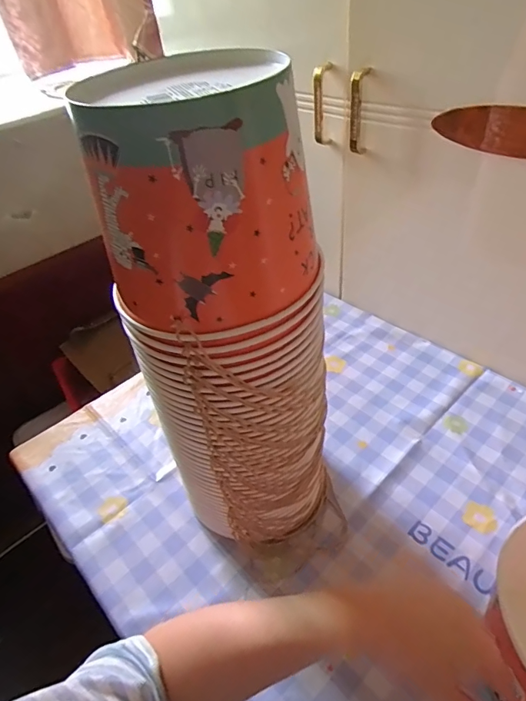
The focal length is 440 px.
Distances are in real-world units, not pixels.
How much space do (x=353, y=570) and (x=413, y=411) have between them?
238 mm

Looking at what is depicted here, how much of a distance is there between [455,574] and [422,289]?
0.545 metres

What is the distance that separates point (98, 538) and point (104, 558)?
2.8cm

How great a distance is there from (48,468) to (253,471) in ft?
1.081

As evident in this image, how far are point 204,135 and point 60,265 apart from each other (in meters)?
0.777

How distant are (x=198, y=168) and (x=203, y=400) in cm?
16.5

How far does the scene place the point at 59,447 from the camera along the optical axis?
603mm

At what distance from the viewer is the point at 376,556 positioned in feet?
1.529

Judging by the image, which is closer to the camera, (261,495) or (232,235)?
(232,235)

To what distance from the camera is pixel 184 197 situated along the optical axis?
0.777 ft

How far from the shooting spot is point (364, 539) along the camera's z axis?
0.478m

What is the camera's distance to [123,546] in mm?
494

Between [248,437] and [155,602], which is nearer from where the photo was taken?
[248,437]

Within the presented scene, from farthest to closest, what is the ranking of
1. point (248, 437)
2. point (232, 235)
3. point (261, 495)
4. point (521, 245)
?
1. point (521, 245)
2. point (261, 495)
3. point (248, 437)
4. point (232, 235)

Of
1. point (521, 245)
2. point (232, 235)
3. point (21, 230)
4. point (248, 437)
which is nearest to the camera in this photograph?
point (232, 235)

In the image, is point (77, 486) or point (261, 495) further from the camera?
point (77, 486)

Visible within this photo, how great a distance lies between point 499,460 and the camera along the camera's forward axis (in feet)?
1.775

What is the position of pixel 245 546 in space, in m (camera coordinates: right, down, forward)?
(-0.019, 0.216, 0.478)

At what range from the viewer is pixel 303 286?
0.306 metres

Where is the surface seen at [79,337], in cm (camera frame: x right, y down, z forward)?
(-45.8, -3.2, 108.8)

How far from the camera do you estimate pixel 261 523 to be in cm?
46.2

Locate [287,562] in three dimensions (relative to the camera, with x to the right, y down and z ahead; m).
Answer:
(0.027, 0.226, 0.465)

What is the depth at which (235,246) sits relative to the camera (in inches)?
10.19
